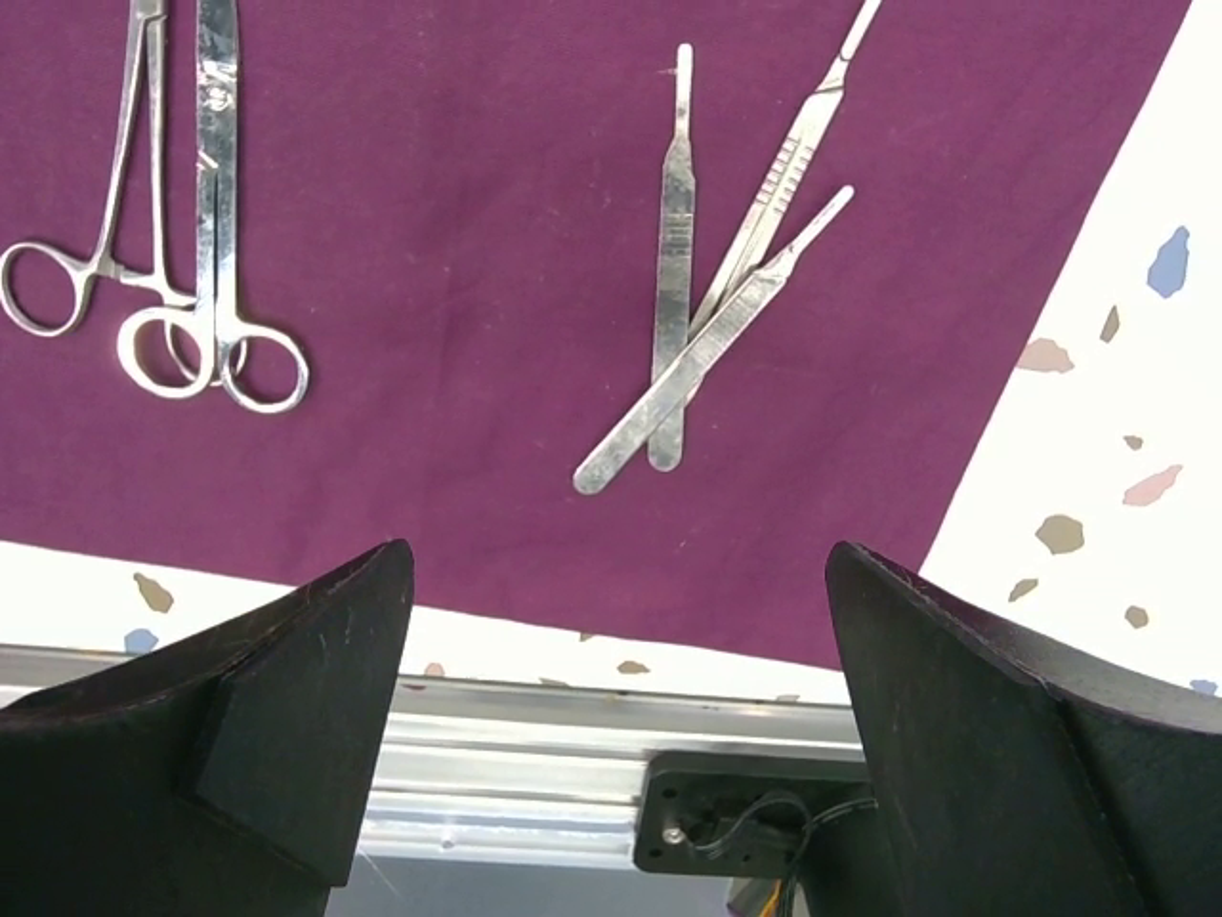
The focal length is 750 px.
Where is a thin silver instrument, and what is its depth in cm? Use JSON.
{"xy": [676, 383], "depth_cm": 23.4}
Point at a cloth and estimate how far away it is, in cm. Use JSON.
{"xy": [451, 157], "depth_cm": 20.3}
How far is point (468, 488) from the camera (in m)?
0.251
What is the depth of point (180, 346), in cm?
22.3
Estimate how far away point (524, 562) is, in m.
0.266
